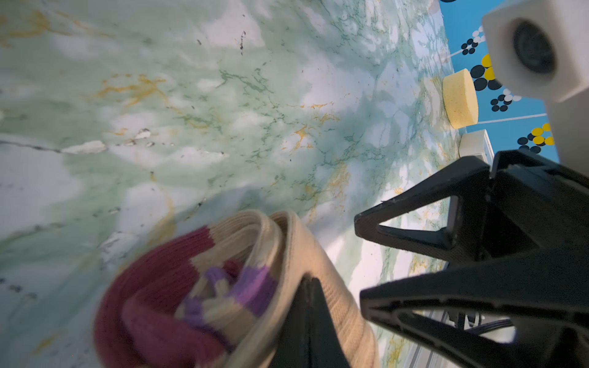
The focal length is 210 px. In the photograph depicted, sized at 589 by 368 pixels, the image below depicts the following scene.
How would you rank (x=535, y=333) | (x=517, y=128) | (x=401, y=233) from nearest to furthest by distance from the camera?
1. (x=535, y=333)
2. (x=401, y=233)
3. (x=517, y=128)

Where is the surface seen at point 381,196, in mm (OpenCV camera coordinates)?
(73, 24, 204)

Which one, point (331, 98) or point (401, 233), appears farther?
point (331, 98)

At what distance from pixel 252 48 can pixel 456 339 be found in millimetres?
167

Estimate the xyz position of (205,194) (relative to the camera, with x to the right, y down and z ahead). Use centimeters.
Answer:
(-4.9, 1.1, 9.9)

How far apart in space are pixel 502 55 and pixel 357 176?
11.9 cm

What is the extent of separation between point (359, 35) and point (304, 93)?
0.113m

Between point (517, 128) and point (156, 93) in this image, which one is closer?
point (156, 93)

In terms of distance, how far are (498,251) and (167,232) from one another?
0.562ft

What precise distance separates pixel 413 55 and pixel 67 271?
0.393 m

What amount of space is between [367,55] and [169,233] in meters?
0.226

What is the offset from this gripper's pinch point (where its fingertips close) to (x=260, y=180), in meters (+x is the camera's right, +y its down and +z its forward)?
(-0.026, -0.046, 0.025)

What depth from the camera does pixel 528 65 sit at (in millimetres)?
69

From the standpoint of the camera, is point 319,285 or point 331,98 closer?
point 319,285

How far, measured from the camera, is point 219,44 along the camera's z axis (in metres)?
0.112

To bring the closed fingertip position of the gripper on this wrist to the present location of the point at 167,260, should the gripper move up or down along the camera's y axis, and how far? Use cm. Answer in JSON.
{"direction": "up", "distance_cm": 1.8}

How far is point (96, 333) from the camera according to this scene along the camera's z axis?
67 mm

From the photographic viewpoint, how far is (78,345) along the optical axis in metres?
0.068

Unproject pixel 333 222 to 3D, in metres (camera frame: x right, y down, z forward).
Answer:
(0.020, 0.037, 0.155)

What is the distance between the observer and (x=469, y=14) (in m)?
0.484

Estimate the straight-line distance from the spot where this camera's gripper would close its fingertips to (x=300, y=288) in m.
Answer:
0.013

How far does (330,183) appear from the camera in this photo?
0.158m

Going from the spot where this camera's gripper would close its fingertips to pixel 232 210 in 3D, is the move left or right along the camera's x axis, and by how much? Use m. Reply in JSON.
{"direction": "left", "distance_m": 0.038}

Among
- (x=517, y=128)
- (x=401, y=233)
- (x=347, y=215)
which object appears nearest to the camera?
(x=401, y=233)

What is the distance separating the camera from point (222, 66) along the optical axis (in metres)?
0.112

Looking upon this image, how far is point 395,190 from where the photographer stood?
22.5 centimetres

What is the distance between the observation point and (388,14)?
0.269 m
